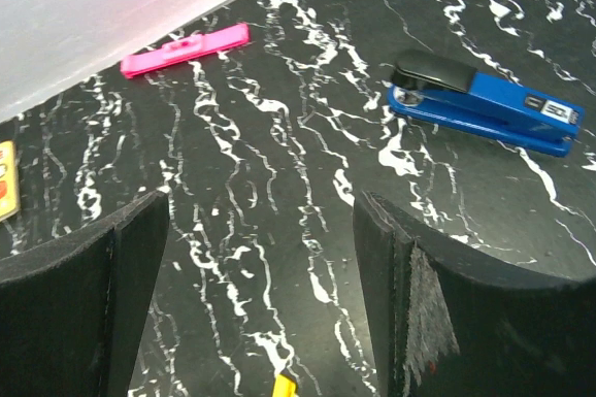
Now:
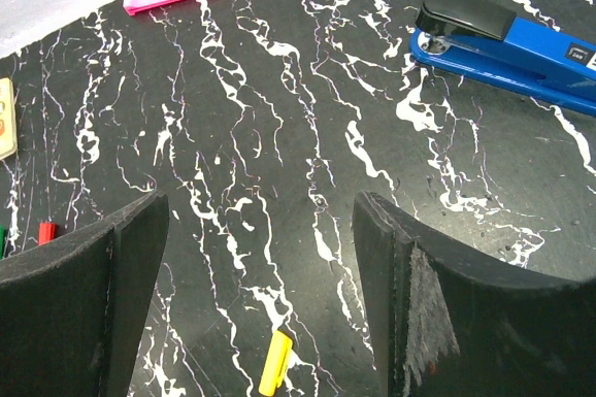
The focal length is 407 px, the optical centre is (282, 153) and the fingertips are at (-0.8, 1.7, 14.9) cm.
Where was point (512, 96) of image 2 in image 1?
[482, 140]
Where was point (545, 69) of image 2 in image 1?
[508, 116]
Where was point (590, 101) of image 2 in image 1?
[549, 142]
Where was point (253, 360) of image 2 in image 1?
out of view
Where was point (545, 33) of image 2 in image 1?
[503, 86]
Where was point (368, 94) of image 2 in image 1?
[353, 144]
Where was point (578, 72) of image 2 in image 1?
[535, 118]
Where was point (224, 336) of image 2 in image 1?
[228, 384]
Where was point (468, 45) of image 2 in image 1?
[439, 97]
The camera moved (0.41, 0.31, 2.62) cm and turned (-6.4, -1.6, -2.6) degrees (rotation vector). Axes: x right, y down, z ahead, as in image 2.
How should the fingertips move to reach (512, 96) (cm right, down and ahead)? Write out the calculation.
Match in image 1: (482, 140)
Lens distortion: small, but the shift is too small to rely on once the turn is undone
Estimated depth: about 30.9 cm
Right of the camera: about 17.7 cm
Down from the camera: about -4.4 cm
Offset = (right, down, depth) - fingertips = (17.7, -4.4, 30.9) - (-0.8, 1.7, 14.9) = (18.5, -6.1, 16.0) cm
Between the fingers? no
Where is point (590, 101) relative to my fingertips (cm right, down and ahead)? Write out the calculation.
Match in image 1: (549, 142)
Lens distortion: small
Without the rotation = (549, 142) rotated by (6.4, 1.6, 2.6) degrees = (569, 108)
Disparity in x = 569 - 590 = -21 px
Pixels from centre = 569 - 282 = 287 px
Depth = (focal length * move right - pixels from centre * move ahead) / disparity = (407 * 0.41 - 287 * 2.62) / (-21) = (166.87 - 751.94) / (-21) = -585.07 / (-21) = 27.9 cm
Right of the camera: about 21.4 cm
Down from the camera: about -3.6 cm
Offset = (right, down, depth) - fingertips = (21.4, -3.6, 27.9) - (-0.8, 1.7, 14.9) = (22.2, -5.3, 13.0) cm
Between the fingers? no
